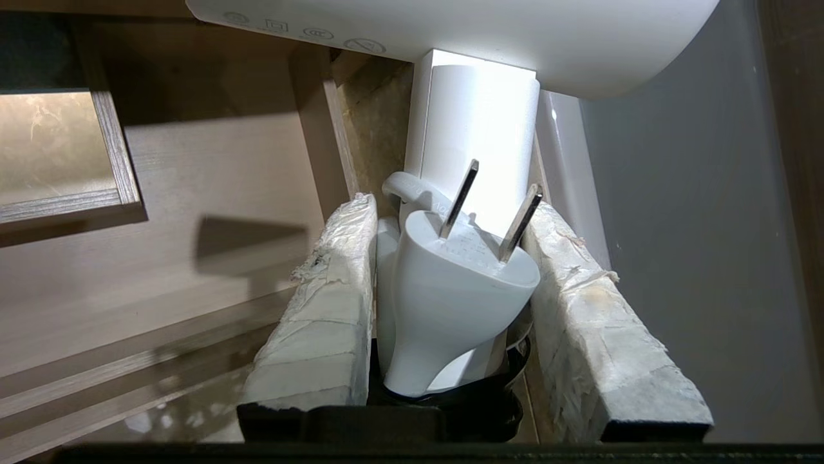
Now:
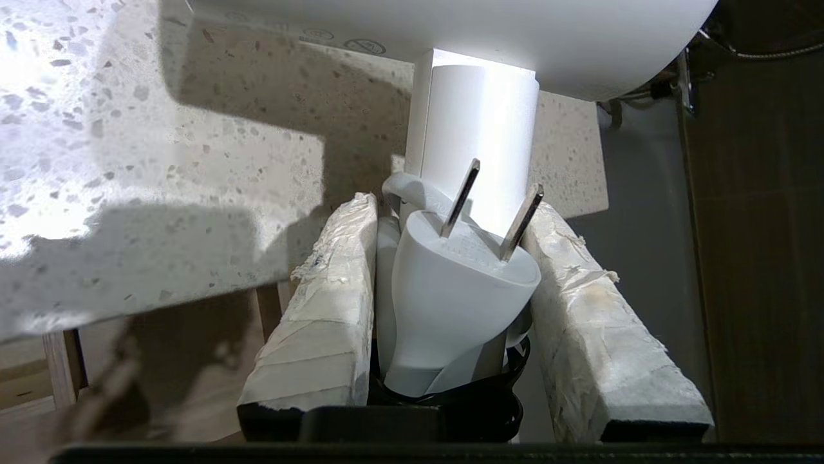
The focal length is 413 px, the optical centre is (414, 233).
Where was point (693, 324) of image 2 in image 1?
[771, 177]
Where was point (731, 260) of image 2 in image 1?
[815, 99]
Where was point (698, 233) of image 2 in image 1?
[772, 79]
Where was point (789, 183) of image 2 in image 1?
out of view
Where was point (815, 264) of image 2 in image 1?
out of view
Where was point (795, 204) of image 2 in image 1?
out of view
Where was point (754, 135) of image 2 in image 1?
out of view
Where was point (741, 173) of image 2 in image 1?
out of view
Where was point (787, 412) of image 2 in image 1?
out of view
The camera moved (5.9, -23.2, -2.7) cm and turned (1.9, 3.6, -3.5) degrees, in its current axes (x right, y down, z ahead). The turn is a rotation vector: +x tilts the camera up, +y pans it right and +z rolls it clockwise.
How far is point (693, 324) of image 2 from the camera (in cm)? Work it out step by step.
Match in image 1: (771, 177)
Lens distortion: small
Without the rotation = (771, 177) rotated by (-1.9, -3.6, 3.5) degrees = (729, 213)
Shift in y = 213 - 324 = -111 px
Pixels from centre = 213 - 233 = -20 px
Depth = (focal length * move down - pixels from centre * move ahead) / shift = (413 * (-23.2) - (-20) * (-2.7)) / (-111) = (-9581.6 - 54) / (-111) = -9635.6 / (-111) = 86.8 cm
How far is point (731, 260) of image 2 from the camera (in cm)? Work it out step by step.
Match in image 1: (815, 99)
Lens distortion: small
Without the rotation = (815, 99) rotated by (-1.9, -3.6, 3.5) degrees = (771, 143)
Shift in y = 143 - 260 = -117 px
Pixels from centre = 143 - 233 = -90 px
Depth = (focal length * move down - pixels from centre * move ahead) / shift = (413 * (-23.2) - (-90) * (-2.7)) / (-117) = (-9581.6 - 243) / (-117) = -9824.6 / (-117) = 84.0 cm
